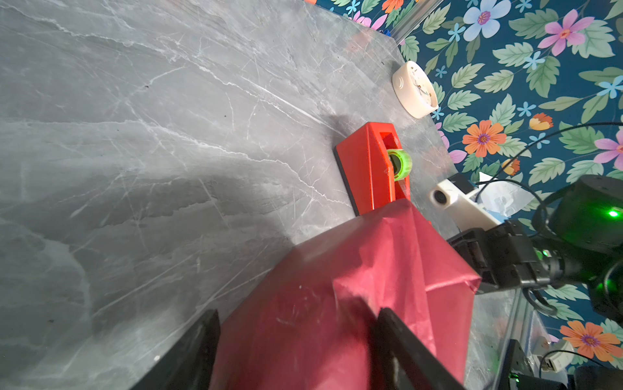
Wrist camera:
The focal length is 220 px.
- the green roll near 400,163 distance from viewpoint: 10.8 in
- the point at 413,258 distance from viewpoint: 4.5 in
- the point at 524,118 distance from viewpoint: 20.5 in
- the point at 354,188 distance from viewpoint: 11.6 in
